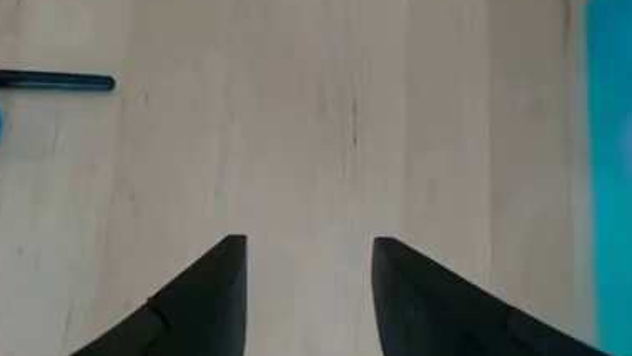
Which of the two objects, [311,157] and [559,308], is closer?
[311,157]

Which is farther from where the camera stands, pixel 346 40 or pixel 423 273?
pixel 346 40

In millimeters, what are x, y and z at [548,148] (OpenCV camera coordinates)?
(123, -16, 301)

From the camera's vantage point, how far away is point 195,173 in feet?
0.811

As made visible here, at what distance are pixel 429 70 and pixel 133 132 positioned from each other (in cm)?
15.5

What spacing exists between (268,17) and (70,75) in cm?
10.0

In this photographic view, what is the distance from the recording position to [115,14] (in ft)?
0.815

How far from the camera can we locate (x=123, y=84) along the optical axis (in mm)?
245

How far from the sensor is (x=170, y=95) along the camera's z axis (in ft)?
0.819

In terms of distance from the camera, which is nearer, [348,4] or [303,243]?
[303,243]

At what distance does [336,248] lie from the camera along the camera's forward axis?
26.0 centimetres

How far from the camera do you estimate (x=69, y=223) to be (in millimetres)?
229

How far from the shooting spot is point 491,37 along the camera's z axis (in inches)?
11.91

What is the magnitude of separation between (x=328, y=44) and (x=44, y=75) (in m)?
0.137

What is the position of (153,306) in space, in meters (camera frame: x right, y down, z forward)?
(-0.022, 0.017, 0.072)

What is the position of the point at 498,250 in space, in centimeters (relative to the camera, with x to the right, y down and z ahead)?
(9.1, 3.6, 28.3)

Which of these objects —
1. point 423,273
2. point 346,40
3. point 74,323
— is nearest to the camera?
point 423,273

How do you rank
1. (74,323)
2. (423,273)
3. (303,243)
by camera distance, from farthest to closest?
(303,243)
(74,323)
(423,273)

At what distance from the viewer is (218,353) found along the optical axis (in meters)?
0.072

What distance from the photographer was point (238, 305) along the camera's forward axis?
0.087 meters

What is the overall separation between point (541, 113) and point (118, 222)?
22.7 centimetres

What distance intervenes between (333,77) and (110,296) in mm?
149

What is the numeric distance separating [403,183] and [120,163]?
0.137 metres
